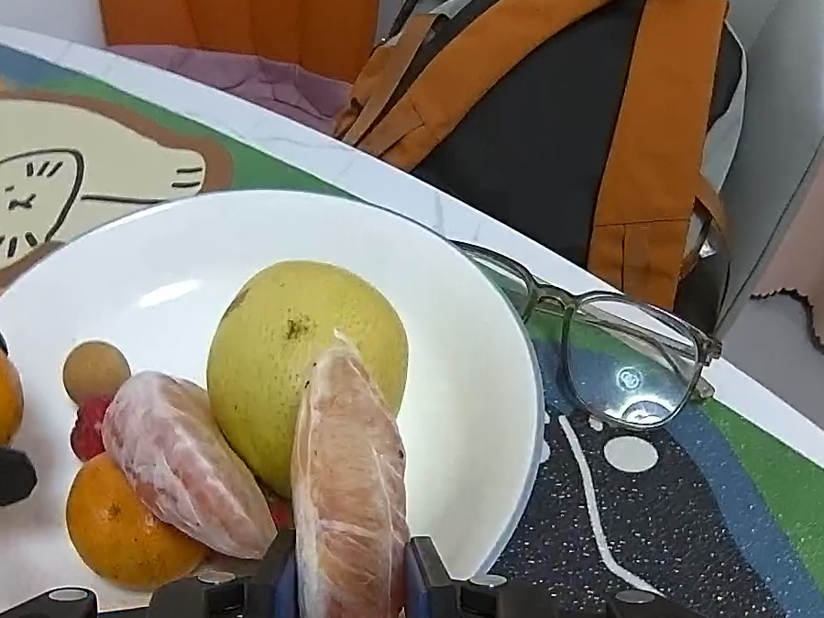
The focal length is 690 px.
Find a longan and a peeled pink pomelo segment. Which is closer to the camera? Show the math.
Longan: pixel (95, 366), depth ≈ 23.7 cm
Peeled pink pomelo segment: pixel (187, 459), depth ≈ 15.7 cm
Comparison: 15.7 < 23.7
Closer to the camera: peeled pink pomelo segment
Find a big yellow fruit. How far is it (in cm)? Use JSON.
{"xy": [297, 329], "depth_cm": 19.2}
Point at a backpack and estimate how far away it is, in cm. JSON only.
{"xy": [563, 91], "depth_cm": 48.5}
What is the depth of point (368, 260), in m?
0.26
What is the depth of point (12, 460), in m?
0.16
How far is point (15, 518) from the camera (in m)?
0.21
